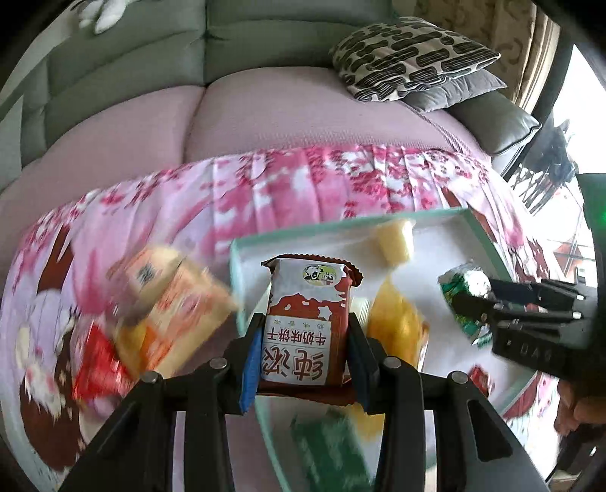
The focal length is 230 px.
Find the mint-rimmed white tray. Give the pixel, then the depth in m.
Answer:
(341, 226), 0.213 m

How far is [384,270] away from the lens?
0.711ft

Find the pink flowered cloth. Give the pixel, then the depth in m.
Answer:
[284,189], 0.259 m

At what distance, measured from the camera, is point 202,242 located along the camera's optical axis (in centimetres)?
21.8

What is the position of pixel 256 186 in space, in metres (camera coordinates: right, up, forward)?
(-0.054, 0.089, 0.263)

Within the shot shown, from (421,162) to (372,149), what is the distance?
89 mm

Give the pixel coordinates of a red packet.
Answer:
(99, 363)

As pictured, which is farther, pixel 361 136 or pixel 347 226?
pixel 361 136

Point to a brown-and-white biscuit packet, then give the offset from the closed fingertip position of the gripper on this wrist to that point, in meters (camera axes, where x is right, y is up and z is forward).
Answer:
(309, 322), offset (0.003, 0.008, -0.032)

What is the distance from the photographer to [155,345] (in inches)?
4.64

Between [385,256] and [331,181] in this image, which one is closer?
[385,256]

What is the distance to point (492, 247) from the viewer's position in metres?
0.217

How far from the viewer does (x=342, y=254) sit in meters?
0.221

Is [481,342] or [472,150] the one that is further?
[472,150]

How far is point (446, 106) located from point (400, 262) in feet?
1.852

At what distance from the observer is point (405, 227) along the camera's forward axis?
0.203 m

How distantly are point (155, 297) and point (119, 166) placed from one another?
0.332 metres

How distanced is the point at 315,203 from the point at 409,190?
0.452 ft

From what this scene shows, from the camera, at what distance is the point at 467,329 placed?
0.151 metres

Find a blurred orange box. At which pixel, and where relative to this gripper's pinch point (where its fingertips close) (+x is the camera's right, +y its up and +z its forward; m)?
(171, 299), offset (-0.083, 0.010, 0.000)

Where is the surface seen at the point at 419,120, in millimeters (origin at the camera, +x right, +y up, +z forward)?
(265, 316, 409)

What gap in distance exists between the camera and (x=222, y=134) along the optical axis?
13.46 inches
